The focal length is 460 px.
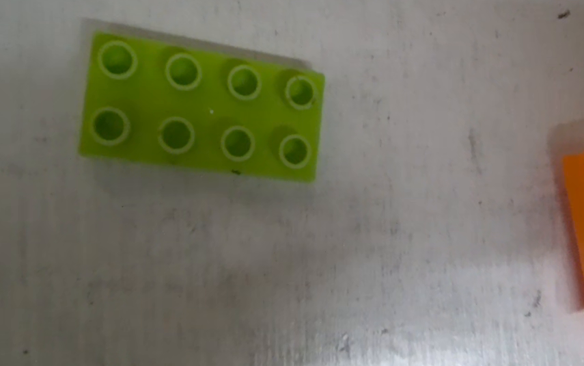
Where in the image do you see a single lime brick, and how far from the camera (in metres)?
[202,105], 0.130 metres

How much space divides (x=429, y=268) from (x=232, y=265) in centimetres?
6.5

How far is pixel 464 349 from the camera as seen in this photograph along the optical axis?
6.07 inches

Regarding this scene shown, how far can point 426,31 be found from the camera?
152mm

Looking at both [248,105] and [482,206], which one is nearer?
[248,105]

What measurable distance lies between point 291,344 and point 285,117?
0.065 m

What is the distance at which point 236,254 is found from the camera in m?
0.141

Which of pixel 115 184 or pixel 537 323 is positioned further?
pixel 537 323

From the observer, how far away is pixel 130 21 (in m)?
0.137

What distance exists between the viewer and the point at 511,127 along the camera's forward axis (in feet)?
0.517

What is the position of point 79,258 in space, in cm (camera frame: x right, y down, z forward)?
(-5.6, 1.9, 13.5)

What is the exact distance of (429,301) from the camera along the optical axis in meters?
0.152

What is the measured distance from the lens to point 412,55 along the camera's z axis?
151 mm

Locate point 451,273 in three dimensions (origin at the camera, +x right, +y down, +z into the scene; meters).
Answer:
(0.056, 0.030, 0.153)

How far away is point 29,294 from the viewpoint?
133 mm

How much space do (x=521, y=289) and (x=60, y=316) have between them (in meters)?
0.147

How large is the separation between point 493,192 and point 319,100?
7.3 centimetres
